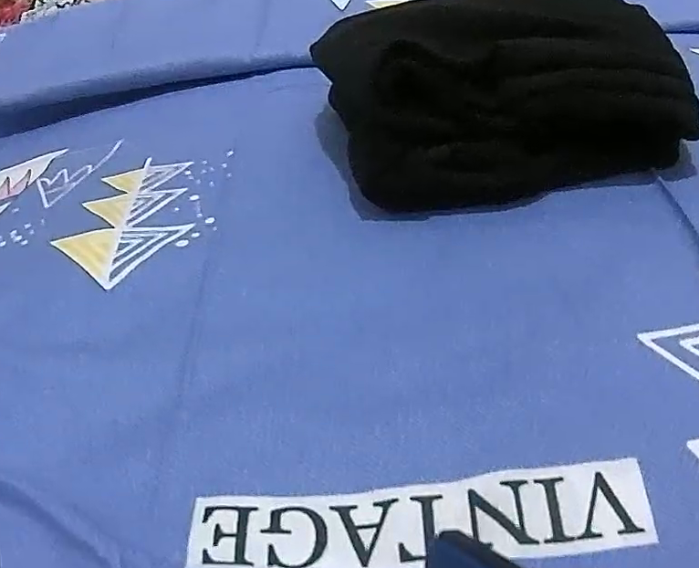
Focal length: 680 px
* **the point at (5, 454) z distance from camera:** 26.3 centimetres
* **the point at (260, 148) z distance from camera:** 44.0 centimetres
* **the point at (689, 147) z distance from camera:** 36.4 centimetres
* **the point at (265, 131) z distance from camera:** 45.9 centimetres
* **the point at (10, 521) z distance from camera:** 23.3 centimetres
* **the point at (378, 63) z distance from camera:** 32.0 centimetres
